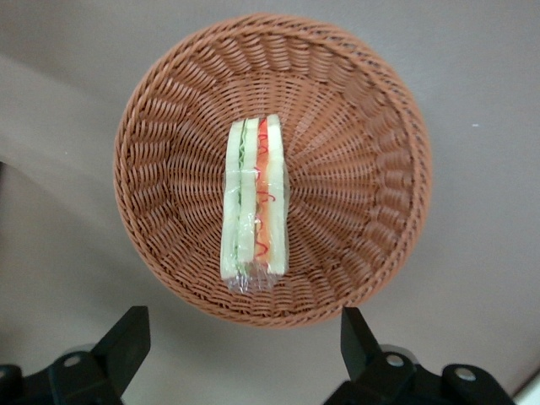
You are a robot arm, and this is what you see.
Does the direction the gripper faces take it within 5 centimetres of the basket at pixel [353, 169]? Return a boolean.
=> False
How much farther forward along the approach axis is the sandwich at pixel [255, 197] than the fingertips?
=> 10.0 centimetres
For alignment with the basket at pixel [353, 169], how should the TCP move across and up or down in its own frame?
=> 9.5 centimetres right / 6.2 centimetres up
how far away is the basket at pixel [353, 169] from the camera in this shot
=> 32.7 centimetres
